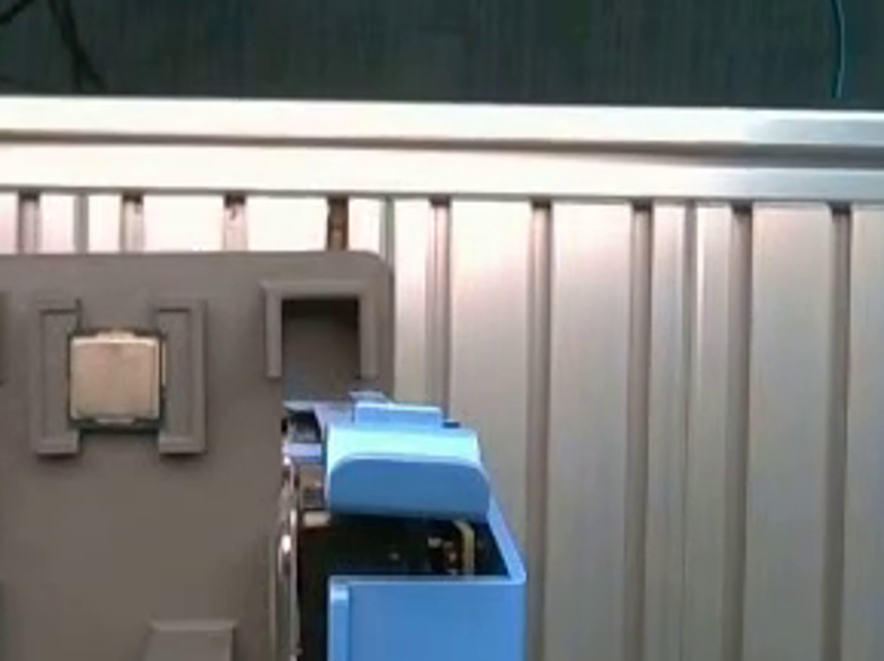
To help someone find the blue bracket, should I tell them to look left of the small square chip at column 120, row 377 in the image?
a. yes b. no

b. no

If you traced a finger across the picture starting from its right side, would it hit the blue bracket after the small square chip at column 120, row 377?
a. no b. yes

a. no

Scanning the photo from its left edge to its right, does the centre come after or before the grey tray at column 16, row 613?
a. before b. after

b. after

